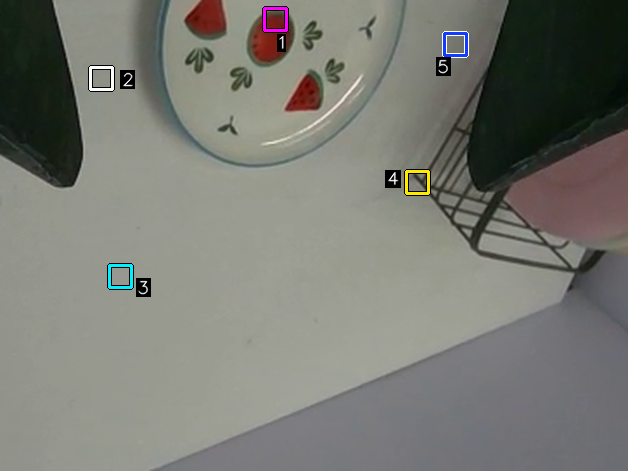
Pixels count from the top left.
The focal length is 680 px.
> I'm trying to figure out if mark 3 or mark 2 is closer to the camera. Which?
Mark 2.
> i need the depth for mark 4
69.4 cm.
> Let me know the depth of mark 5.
61.6 cm.
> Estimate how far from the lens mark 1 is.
48.5 cm.
